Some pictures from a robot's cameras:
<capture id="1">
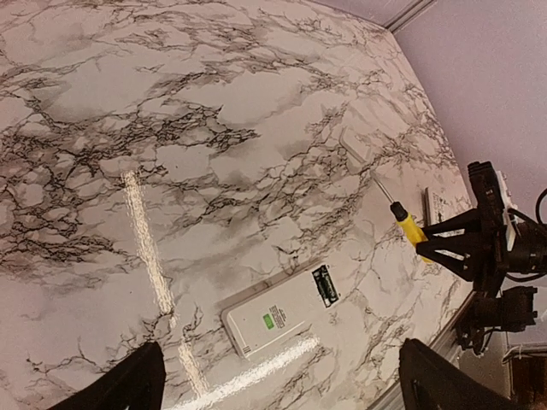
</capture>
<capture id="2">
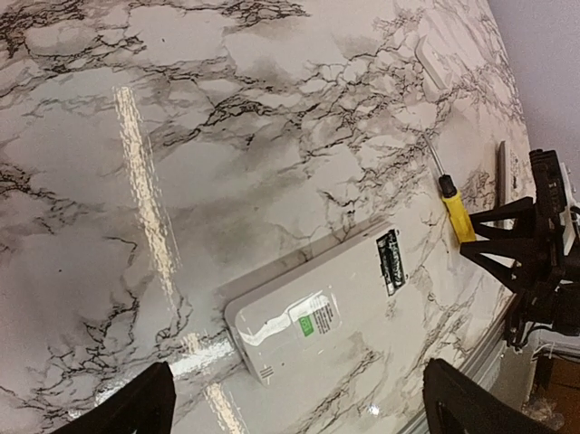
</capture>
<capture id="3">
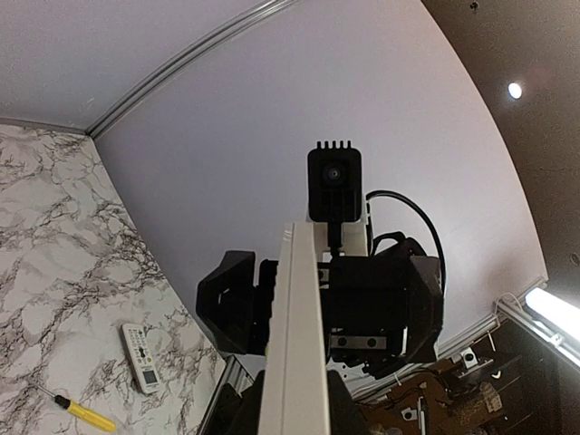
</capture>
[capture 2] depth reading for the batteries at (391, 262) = 0.210 m.
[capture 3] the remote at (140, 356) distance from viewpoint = 0.455 m.
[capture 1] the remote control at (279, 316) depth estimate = 0.271 m.
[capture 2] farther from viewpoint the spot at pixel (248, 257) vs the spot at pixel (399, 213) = The spot at pixel (399, 213).
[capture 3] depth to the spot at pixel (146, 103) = 0.694 m.
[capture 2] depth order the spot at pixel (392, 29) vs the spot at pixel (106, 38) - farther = The spot at pixel (392, 29).
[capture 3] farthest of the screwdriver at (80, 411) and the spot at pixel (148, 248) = The spot at pixel (148, 248).
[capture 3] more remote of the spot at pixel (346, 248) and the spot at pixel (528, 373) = The spot at pixel (528, 373).
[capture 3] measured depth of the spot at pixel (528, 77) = 1.423 m.
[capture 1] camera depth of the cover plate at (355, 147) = 0.422 m.
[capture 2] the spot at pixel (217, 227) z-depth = 0.156 m.
